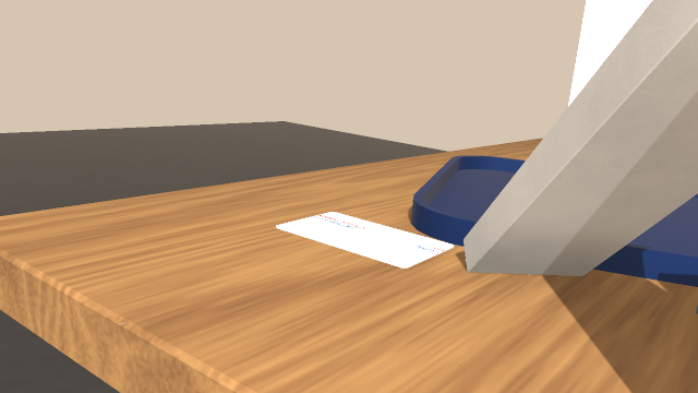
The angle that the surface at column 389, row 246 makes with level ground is 0 degrees.
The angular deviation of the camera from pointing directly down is 77 degrees.
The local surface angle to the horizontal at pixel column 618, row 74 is 90 degrees.
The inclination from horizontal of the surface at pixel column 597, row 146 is 42 degrees.
